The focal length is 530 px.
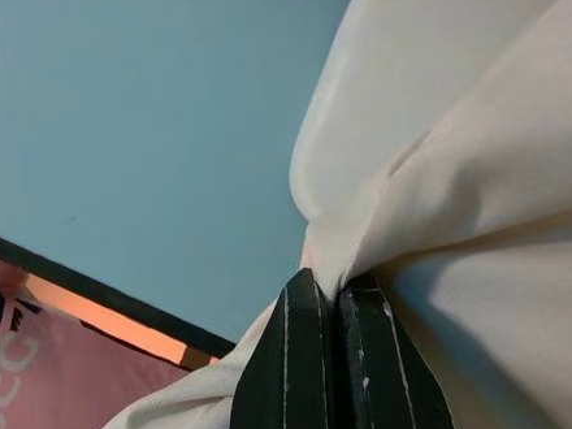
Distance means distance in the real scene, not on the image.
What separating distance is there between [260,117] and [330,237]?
47.4 centimetres

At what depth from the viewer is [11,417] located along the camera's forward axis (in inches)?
34.99

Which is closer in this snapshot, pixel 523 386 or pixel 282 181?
pixel 523 386

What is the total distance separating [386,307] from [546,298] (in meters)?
0.029

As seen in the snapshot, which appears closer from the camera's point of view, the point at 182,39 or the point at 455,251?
the point at 455,251

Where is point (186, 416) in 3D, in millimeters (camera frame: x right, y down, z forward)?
(-21, 43, 112)

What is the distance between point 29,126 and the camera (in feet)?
1.906

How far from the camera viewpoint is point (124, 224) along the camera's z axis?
57.8 centimetres

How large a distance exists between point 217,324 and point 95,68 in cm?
30.8

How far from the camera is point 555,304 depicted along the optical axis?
91 millimetres

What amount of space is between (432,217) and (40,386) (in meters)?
0.969

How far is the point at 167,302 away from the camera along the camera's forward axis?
1.902ft

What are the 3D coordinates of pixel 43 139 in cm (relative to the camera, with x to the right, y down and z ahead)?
(-26.5, -8.2, 58.0)

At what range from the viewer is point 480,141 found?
8.7 centimetres

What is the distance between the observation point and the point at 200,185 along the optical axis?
1.880ft

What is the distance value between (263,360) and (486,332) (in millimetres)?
42

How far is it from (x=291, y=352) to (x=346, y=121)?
46.4cm

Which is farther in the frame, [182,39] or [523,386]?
[182,39]

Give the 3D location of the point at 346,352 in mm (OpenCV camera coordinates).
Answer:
(10, 22, 85)

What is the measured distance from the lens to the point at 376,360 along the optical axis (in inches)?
3.05

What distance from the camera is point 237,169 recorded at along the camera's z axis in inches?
22.43
